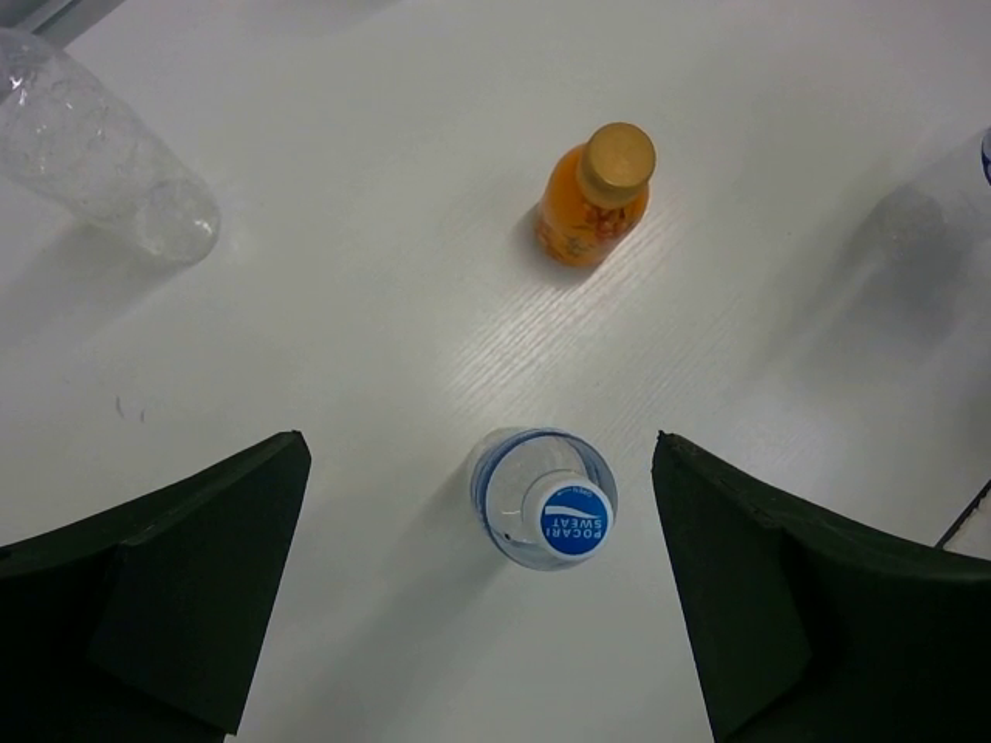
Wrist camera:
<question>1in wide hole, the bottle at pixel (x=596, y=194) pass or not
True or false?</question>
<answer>false</answer>
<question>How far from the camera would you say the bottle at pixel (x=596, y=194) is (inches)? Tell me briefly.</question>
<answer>I'd say 13.4in.</answer>
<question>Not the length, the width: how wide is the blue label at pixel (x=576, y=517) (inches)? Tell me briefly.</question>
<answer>About 1.0in.</answer>
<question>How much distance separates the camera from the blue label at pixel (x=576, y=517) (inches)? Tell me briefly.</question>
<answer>Its depth is about 8.6in.</answer>
